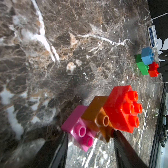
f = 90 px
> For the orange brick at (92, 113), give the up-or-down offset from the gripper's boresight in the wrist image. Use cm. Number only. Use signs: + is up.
2.1
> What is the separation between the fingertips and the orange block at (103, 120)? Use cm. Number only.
2.5
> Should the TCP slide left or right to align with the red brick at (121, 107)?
right
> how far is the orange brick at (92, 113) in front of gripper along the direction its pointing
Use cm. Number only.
0.6
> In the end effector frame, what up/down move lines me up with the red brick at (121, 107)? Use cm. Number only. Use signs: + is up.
3.0
